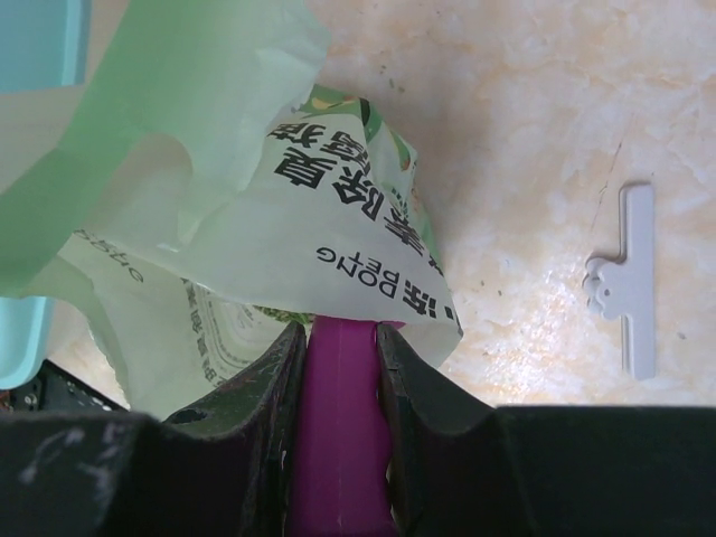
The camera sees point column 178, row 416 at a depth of 2.9in.
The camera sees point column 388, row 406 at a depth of 4.0in.
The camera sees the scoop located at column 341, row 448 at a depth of 3.7in.
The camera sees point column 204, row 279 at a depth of 5.4in.
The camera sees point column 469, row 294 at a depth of 14.8in.
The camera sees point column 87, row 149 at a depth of 5.2in.
